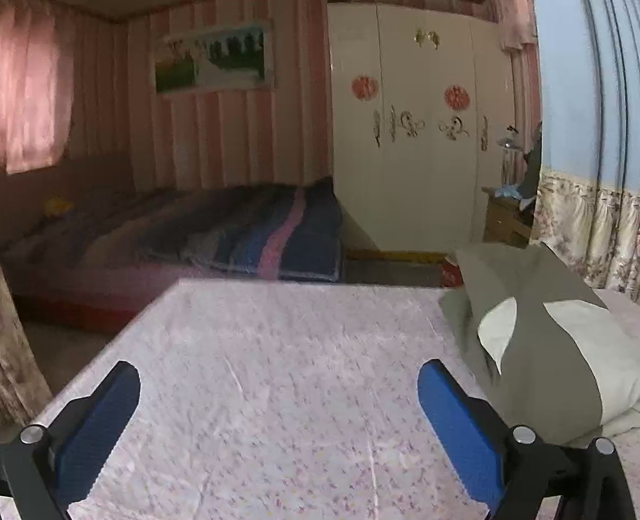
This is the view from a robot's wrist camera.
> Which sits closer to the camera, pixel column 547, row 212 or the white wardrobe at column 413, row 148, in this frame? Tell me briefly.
Pixel column 547, row 212, by the look of it.
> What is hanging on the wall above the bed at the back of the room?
A framed landscape picture is hanging on the wall above the bed.
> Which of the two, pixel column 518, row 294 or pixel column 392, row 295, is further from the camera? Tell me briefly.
That's pixel column 392, row 295.
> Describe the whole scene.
A pale surface with a small floral pattern fills the foreground, with a folded grey-green and white fabric item on its right side. Behind it are a bed with a dark striped cover, pink striped walls and a white wardrobe with red round decorations. Light blue and floral curtains hang on the right, and two gripper fingers with blue pads reach in from the bottom.
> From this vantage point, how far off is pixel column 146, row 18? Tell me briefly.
I'd estimate 8.5 ft.
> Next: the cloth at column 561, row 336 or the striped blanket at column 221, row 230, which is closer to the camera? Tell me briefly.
The cloth, I think.
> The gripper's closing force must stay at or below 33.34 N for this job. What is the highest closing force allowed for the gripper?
33.34 N
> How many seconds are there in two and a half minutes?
150 seconds
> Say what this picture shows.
It shows a bedroom seen from behind two gripper fingers with blue pads, with a pale floral-covered surface in front.
